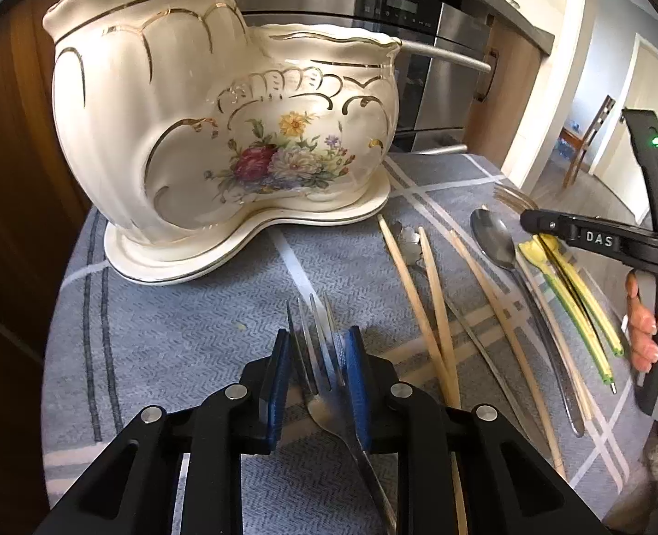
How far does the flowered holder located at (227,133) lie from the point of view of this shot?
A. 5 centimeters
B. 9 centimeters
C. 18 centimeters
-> B
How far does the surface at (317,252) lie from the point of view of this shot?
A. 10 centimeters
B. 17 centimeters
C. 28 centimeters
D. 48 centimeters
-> B
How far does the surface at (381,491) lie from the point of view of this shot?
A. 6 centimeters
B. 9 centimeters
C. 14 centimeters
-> B
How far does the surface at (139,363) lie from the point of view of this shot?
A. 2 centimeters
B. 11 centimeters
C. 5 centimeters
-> B
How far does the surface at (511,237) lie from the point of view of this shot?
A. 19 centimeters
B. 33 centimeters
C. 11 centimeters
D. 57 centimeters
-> A
